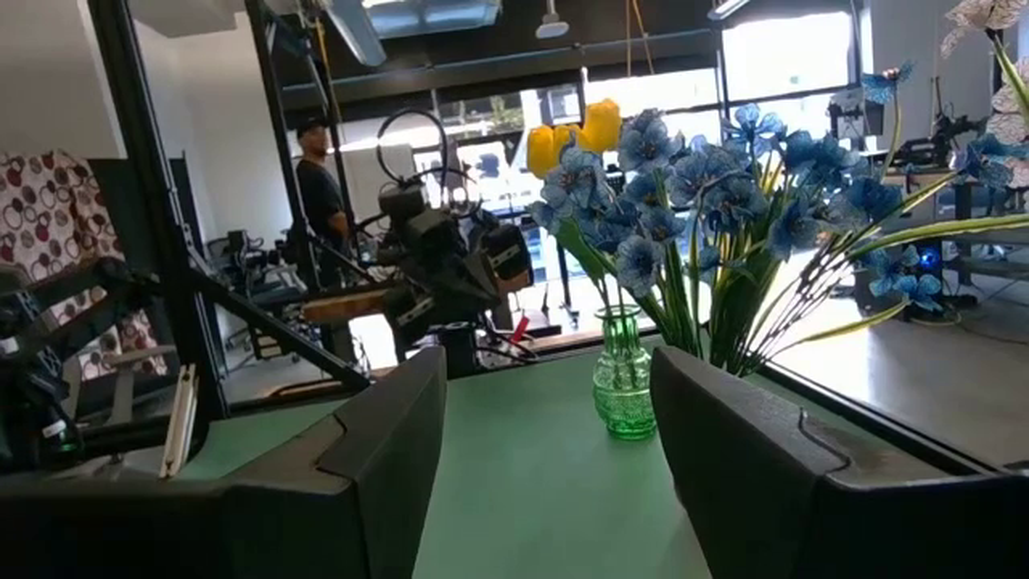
Would an on-camera flash light the blue flower near x=640, y=254 less strongly than the green vase?
no
With focus locked on the blue flower near x=640, y=254, does the green vase sit in front of the focus or behind the focus?
behind the focus
